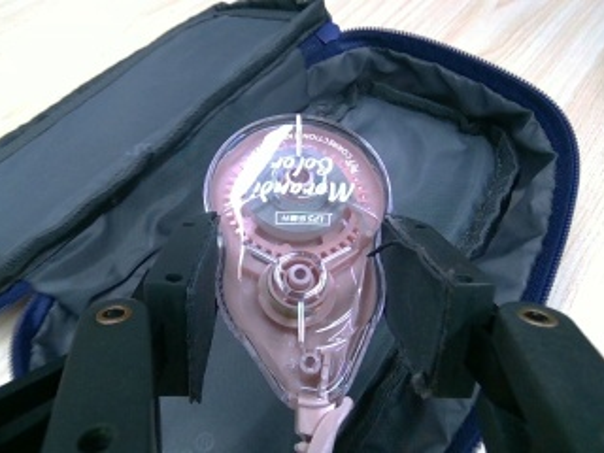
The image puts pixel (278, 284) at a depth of 92 mm.
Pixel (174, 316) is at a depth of 71 mm.
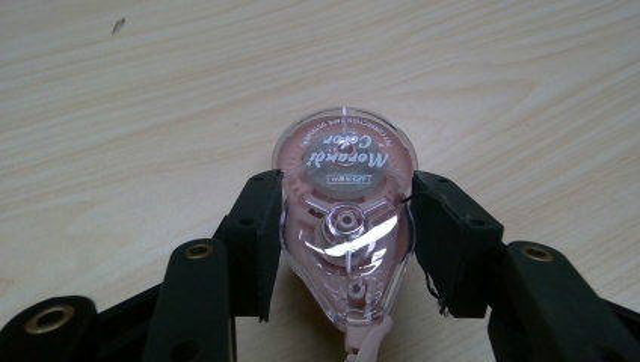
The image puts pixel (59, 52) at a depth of 186 mm.
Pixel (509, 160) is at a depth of 143 mm.
